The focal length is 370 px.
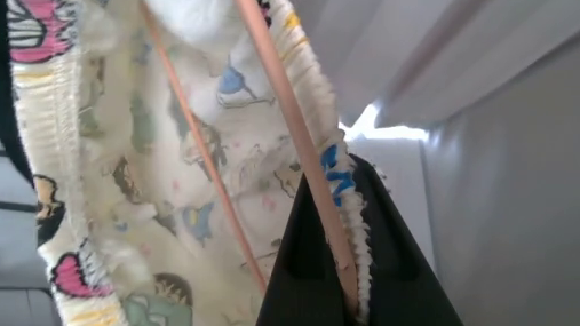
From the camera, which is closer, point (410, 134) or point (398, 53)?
point (398, 53)

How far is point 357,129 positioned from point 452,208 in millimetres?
421

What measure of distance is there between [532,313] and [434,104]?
2.217 ft

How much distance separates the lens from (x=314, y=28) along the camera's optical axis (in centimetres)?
92.7

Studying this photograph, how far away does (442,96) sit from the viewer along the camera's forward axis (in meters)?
1.17

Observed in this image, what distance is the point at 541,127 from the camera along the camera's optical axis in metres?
0.97

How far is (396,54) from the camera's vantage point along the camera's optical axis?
1.00 meters

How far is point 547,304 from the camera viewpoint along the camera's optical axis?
2.804ft

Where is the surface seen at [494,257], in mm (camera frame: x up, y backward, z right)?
(-275, -1030, 594)

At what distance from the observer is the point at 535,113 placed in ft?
3.27

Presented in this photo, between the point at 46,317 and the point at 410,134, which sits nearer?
the point at 46,317

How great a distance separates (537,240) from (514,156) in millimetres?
251

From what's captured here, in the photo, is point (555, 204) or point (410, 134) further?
point (410, 134)

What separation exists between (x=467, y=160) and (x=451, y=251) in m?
0.30

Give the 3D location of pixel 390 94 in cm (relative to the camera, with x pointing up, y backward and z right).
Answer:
(21.9, -117.0, 32.1)

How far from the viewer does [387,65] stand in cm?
104.1

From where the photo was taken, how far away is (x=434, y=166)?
1313mm

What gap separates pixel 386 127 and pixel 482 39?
18.59 inches

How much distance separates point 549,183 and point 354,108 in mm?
604

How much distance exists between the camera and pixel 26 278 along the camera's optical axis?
3.011ft

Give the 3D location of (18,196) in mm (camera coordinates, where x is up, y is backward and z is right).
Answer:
(-88, -983, -716)
